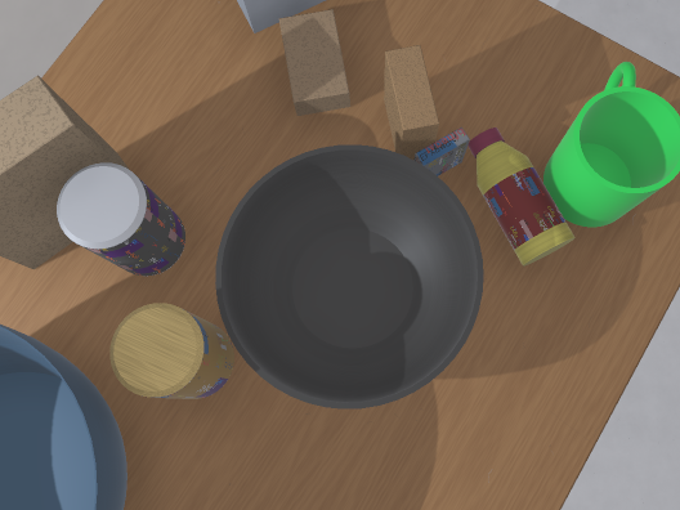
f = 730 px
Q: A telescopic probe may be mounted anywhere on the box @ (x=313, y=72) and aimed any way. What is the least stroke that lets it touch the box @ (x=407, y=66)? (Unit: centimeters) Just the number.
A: 3.2
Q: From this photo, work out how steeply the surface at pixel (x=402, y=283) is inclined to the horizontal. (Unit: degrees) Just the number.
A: 0
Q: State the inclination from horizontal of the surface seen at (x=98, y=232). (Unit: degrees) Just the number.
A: 0
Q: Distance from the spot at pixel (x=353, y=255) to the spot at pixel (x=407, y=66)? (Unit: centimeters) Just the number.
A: 17.0
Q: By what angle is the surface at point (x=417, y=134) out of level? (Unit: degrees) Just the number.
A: 90
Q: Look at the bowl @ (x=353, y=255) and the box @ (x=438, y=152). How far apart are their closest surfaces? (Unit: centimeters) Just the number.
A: 1.0
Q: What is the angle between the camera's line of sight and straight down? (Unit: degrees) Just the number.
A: 12
